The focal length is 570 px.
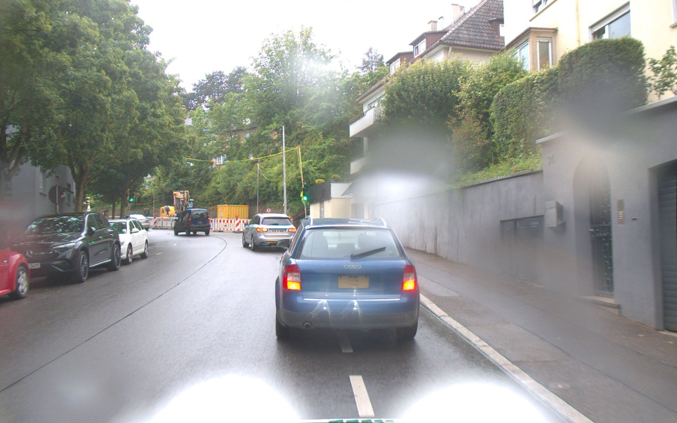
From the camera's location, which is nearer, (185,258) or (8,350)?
(8,350)

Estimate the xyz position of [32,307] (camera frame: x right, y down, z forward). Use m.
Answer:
(-5.42, 1.66, 9.91)

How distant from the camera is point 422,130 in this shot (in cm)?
2175

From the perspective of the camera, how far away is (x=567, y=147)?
9539mm

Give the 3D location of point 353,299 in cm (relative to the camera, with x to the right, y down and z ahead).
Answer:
(9, 91, 596)

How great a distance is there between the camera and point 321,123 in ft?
172

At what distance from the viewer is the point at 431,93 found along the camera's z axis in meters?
21.0

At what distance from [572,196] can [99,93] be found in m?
11.9

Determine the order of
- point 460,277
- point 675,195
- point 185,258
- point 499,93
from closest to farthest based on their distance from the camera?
point 675,195
point 460,277
point 499,93
point 185,258

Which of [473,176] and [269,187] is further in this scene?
[269,187]

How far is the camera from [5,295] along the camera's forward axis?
10.3m

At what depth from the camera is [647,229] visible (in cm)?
743

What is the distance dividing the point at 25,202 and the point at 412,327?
2587 centimetres

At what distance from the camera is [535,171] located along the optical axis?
11.2 metres

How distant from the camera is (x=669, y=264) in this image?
23.6ft

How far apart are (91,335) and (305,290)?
9.62 feet

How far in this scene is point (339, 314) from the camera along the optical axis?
5.90m

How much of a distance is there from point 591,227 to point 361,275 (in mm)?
4987

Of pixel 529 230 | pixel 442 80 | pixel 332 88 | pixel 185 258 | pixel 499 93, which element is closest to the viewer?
pixel 529 230

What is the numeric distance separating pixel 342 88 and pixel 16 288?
142 ft

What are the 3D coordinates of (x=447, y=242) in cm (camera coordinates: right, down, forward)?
(306, 97, 1677)

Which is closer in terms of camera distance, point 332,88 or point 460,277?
point 460,277

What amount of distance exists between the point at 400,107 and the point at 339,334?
16.7 metres
